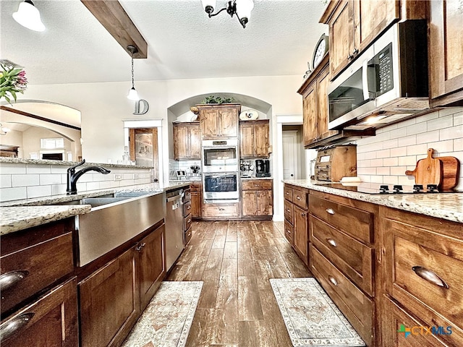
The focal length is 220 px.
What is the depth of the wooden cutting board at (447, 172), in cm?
124.2
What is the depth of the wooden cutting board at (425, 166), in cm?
136.0
